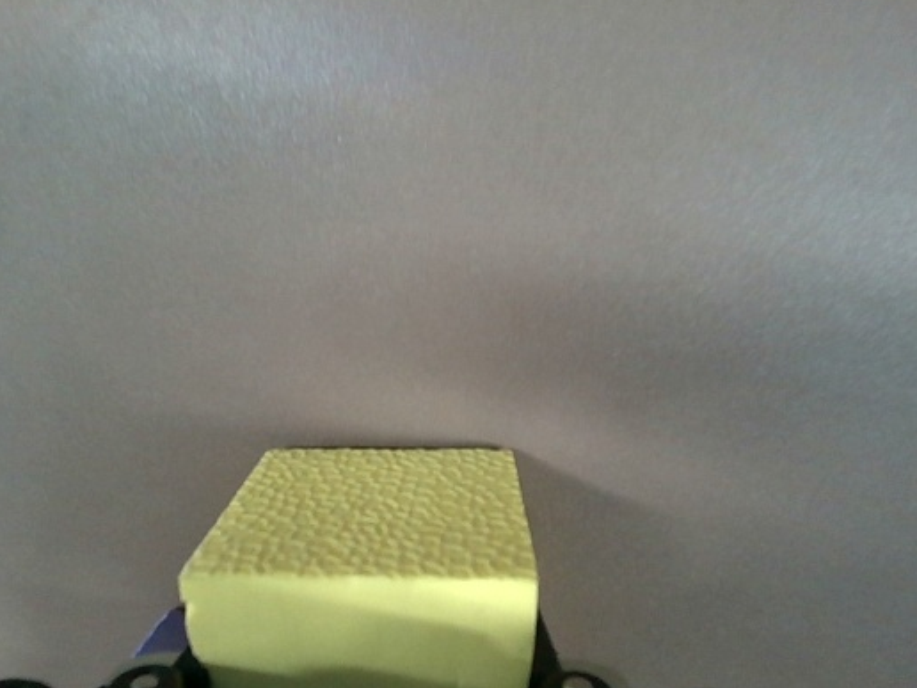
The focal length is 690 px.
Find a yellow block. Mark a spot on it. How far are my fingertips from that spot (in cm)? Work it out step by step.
Where the fingertips would meet: pixel (381, 643), depth ≈ 16.4 cm
Yellow block: pixel (361, 584), depth ≈ 11.4 cm
Forward = object depth - fingertip depth = 11.4 - 16.4 = -5.0 cm
Right of the fingertips ≈ 0.0 cm
Down from the fingertips ≈ -2.9 cm
Straight-line distance = sqrt(forward^2 + right^2 + down^2) = sqrt((-5.0)^2 + 0.0^2 + (-2.9)^2) = 5.8 cm
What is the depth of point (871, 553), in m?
0.168
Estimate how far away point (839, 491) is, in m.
0.164
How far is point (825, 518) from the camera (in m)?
0.166
